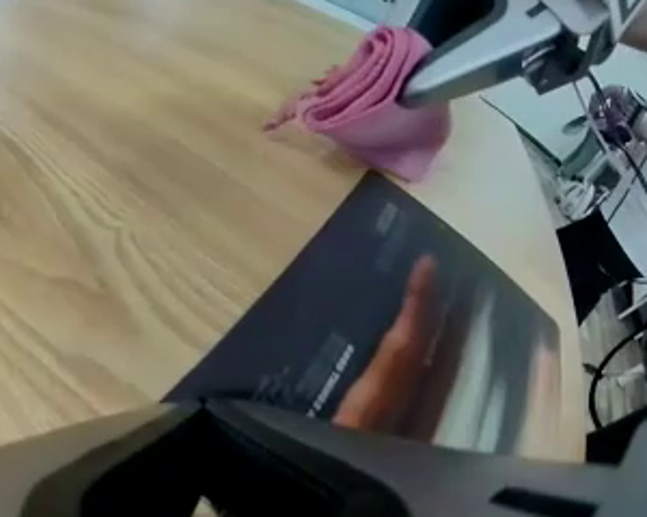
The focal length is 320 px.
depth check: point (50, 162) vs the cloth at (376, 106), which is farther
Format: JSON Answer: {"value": "cloth at (376, 106)"}
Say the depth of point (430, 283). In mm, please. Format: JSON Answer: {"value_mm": 204}
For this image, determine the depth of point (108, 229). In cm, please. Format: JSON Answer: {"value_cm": 12.2}
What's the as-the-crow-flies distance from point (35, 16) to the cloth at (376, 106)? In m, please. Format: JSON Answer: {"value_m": 0.380}
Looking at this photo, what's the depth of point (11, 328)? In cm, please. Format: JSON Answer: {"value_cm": 7.9}
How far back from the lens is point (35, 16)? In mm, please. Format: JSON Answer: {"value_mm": 204}
